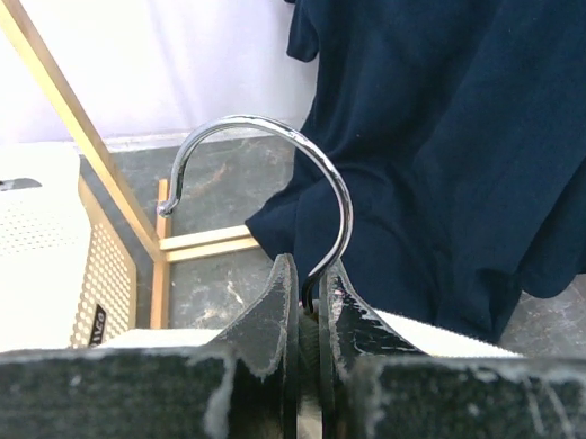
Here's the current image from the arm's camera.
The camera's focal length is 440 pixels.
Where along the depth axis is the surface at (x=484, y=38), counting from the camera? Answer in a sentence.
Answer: The image puts the surface at (x=484, y=38) at a depth of 31.5 cm.
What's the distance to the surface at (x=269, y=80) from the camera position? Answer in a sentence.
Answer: The surface at (x=269, y=80) has a depth from the camera of 66.5 cm.
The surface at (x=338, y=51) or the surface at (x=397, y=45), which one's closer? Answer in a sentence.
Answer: Of the two, the surface at (x=397, y=45) and the surface at (x=338, y=51), the one nearest the camera is the surface at (x=397, y=45).
